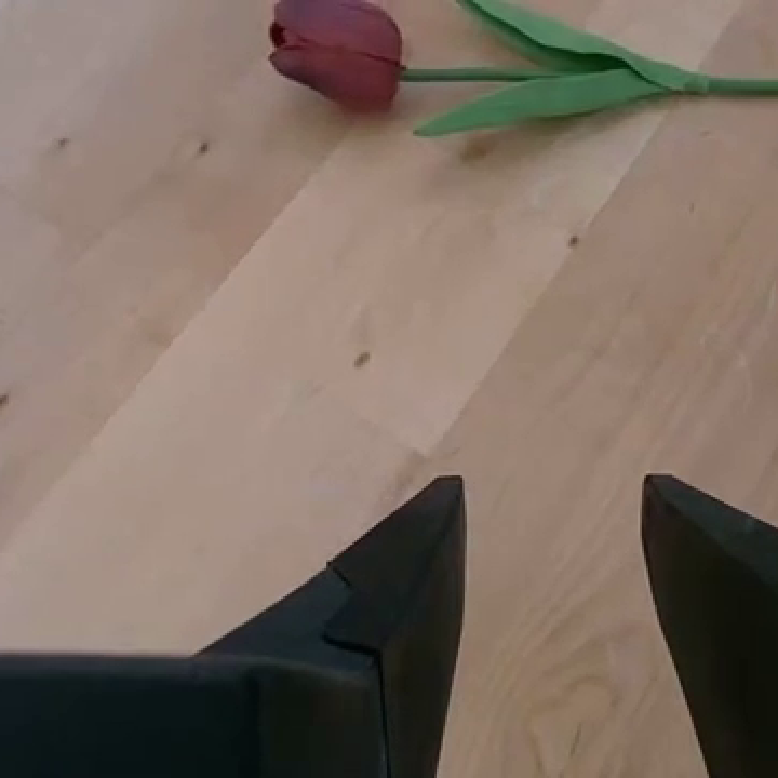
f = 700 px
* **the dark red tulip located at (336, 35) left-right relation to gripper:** Left
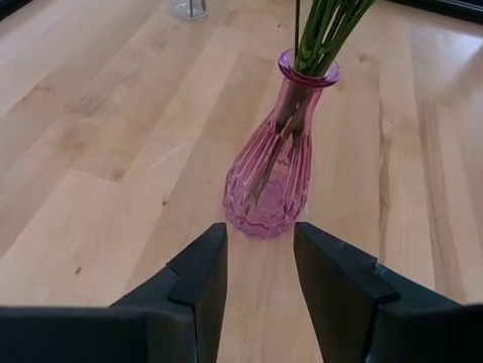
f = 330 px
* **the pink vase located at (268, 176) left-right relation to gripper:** Right
